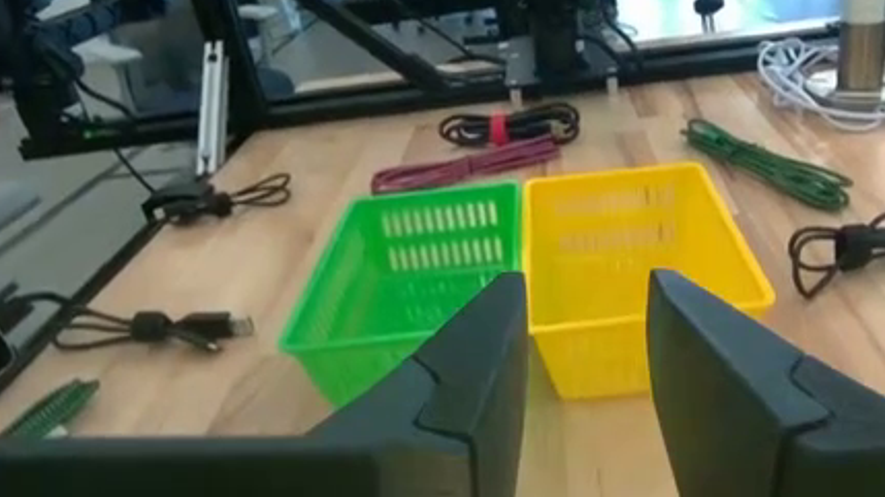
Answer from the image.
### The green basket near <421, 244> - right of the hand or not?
nope

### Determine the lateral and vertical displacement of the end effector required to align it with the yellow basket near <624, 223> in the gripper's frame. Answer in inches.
2.0 in to the right; 4.7 in down

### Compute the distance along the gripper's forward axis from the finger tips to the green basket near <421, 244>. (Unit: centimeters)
approx. 30.2 cm

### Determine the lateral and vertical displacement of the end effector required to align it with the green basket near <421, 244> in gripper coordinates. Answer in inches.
3.2 in to the left; 5.3 in down

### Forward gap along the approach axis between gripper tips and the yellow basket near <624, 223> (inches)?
approx. 11.7 in

